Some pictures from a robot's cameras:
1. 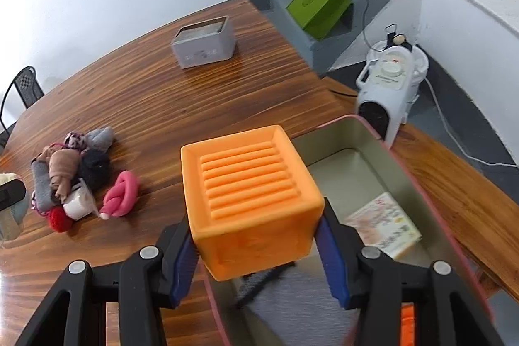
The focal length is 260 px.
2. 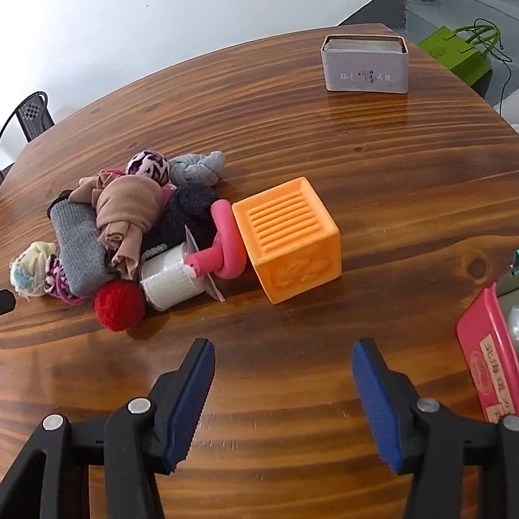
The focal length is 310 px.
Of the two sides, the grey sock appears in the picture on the left.
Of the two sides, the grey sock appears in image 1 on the left.
